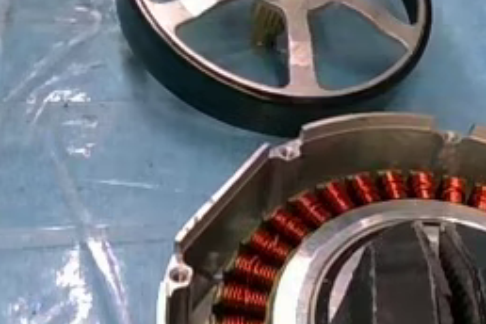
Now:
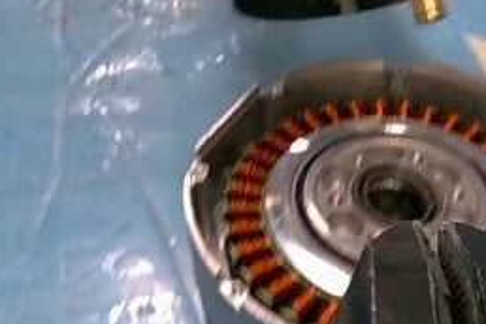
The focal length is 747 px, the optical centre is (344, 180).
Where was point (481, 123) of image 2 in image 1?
out of view
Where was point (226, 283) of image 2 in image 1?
out of view
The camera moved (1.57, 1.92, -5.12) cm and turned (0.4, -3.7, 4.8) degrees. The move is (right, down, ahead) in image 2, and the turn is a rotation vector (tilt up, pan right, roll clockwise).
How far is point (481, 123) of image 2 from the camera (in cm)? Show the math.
In image 1: out of view, so can't triangulate
Depth ≈ 19.7 cm
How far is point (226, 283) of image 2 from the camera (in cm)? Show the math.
In image 1: out of view, so can't triangulate
Depth ≈ 14.7 cm
